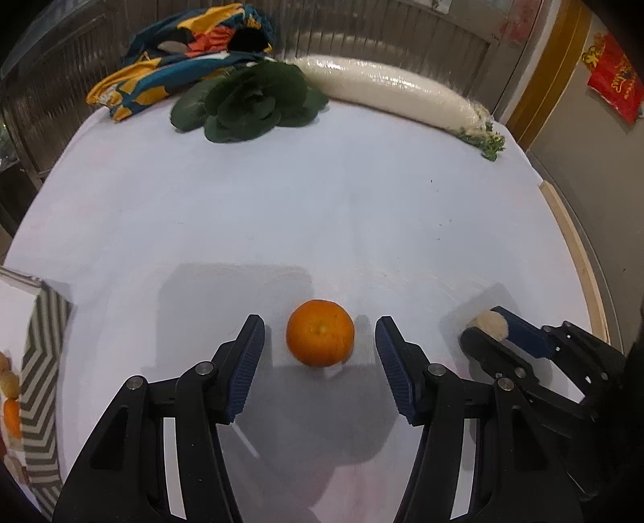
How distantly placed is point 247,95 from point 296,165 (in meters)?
0.108

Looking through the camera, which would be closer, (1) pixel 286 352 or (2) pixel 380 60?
(1) pixel 286 352

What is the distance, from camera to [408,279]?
15.9cm

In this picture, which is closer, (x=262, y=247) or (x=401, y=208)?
(x=262, y=247)

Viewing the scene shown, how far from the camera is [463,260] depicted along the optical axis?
176 millimetres

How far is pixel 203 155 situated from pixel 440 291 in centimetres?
22.9

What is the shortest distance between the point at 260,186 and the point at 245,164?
3.2 centimetres

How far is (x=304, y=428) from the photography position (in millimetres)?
106

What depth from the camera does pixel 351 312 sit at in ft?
0.466

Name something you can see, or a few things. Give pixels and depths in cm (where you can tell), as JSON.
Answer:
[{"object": "long wrapped white radish", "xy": [391, 91], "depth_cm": 25.3}, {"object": "orange", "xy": [320, 339], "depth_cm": 10.6}, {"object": "striped tray", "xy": [42, 350]}, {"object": "wooden strip", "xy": [580, 258]}, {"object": "colourful cloth", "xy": [189, 56]}, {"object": "chunk", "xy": [492, 325], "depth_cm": 12.7}]

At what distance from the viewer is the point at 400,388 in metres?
0.079

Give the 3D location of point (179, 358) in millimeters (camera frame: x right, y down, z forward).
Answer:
(-76, 52, 113)

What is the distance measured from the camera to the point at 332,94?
27.5 cm

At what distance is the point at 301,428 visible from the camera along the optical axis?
10.5cm

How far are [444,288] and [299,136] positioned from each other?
0.191 meters

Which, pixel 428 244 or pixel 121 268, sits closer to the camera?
pixel 121 268

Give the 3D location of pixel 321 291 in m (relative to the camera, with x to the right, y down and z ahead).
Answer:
(0.001, 0.017, 0.146)

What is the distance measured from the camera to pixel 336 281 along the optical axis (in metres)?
0.151
